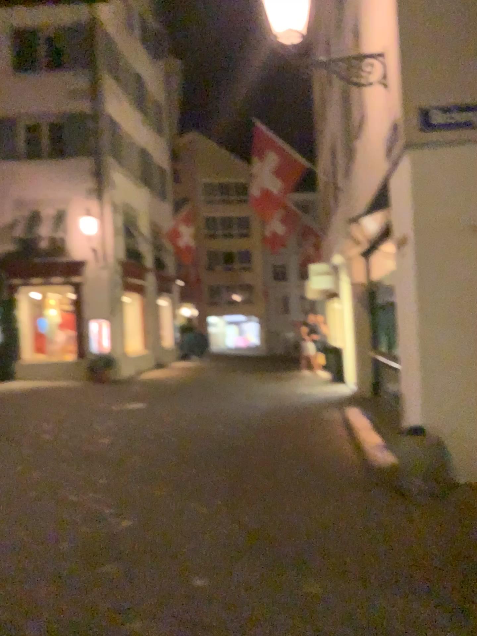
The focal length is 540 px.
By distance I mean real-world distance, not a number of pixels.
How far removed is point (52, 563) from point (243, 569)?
47.9 inches

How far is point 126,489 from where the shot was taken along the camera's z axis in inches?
188

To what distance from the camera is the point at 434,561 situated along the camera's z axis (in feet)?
10.8

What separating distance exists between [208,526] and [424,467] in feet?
6.28

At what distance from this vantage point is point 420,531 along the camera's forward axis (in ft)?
12.1

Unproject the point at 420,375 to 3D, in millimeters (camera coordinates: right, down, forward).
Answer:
(1620, 569, 4781)

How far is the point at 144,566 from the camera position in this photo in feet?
11.0

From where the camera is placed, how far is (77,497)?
462cm

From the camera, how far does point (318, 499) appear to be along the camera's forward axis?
4359 mm

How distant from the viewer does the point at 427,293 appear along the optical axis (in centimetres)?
475

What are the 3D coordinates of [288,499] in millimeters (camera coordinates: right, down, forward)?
(414, 1535, 4391)

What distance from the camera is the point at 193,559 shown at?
342cm

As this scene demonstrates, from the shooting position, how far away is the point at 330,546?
11.6 ft

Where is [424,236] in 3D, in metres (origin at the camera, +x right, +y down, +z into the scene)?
(1.68, -0.67, 4.84)
